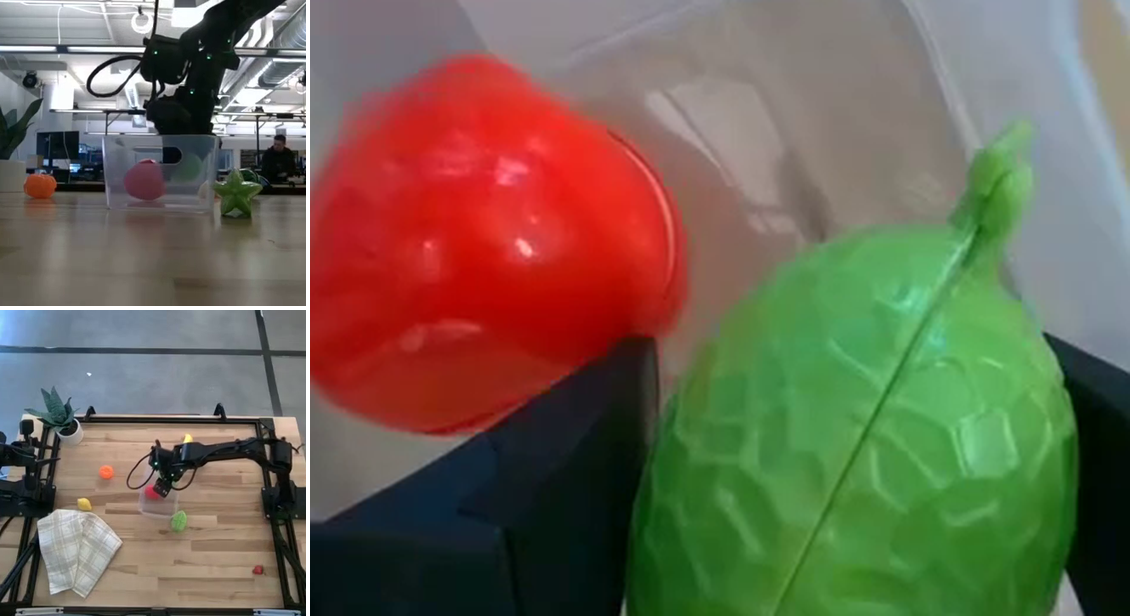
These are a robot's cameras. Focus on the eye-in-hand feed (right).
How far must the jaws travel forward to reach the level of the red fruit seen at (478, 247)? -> 0.5 centimeters
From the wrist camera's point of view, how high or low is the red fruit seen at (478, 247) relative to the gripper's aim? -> up: 1.7 centimeters
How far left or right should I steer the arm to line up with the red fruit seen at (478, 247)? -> left: 5.1 centimeters
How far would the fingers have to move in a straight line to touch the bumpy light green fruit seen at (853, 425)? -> 3.8 centimeters
